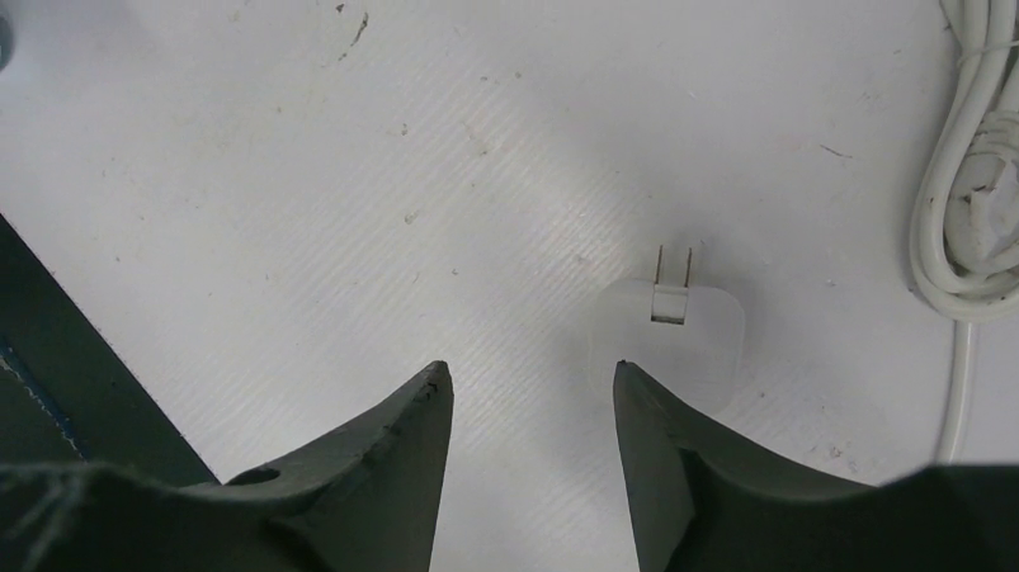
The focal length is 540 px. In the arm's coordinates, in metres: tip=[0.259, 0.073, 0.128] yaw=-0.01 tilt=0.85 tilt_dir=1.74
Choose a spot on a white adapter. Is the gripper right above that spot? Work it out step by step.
White adapter: pixel (666, 329)
Going straight down, the gripper lands at: (579, 330)
Error right in the image ≈ 0.040 m
Error up in the image ≈ 0.002 m
Image right, in the arm's axes = (cos(yaw), sin(yaw)) = (cos(-0.01), sin(-0.01)) = (1.000, -0.010)
Image up, in the arm's axes = (-sin(yaw), cos(yaw)) = (0.010, 1.000)
Move = error right × image right + error up × image up = 0.040 × (1.000, -0.010) + 0.002 × (0.010, 1.000) = (0.040, 0.002) m
Target = tip + move = (0.259, 0.073) + (0.040, 0.002) = (0.299, 0.075) m
Distance to move = √(0.040² + 0.002²) = 0.040 m
Lined up (within 0.02 m)? 0.040 ≥ 0.02, so no
